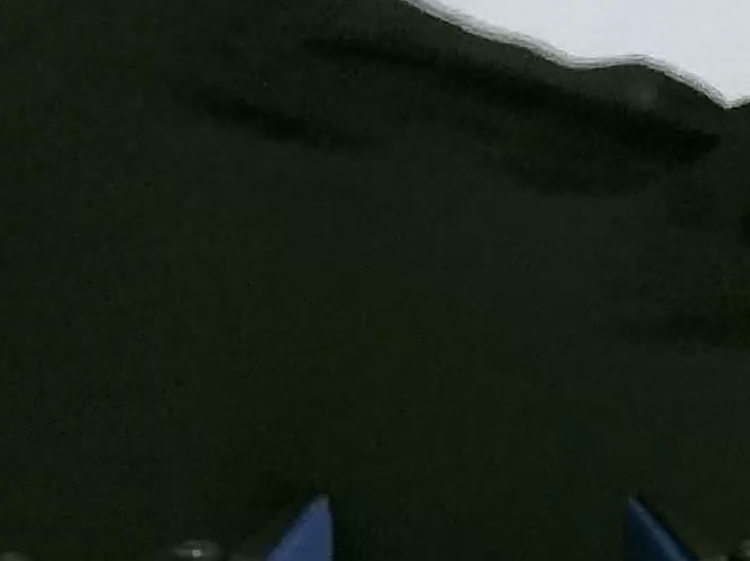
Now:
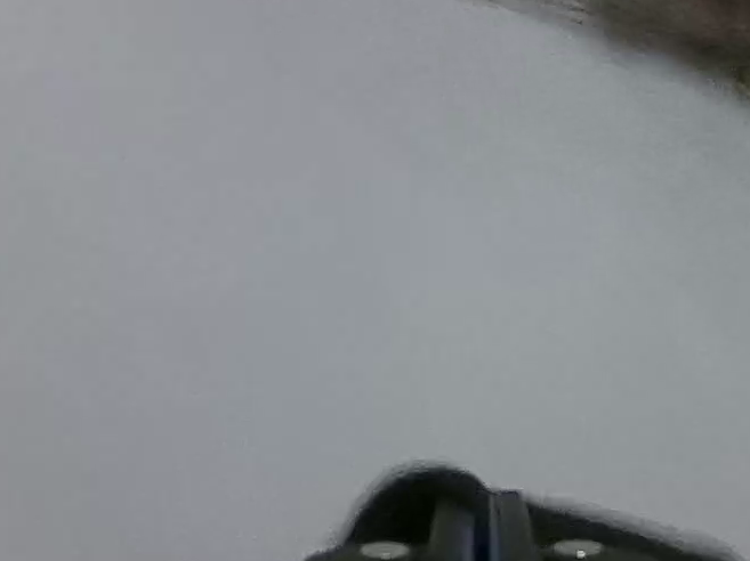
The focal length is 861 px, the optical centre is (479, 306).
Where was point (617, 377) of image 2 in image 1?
out of view
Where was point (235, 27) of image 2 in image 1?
out of view
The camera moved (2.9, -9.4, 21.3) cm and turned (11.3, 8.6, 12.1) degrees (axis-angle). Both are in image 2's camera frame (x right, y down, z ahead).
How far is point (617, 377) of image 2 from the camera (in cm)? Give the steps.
Same point in image 1: out of view, so can't triangulate
Depth ~ 25.3 cm
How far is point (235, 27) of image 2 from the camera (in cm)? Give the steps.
Same point in image 1: out of view, so can't triangulate
Depth ~ 35.3 cm
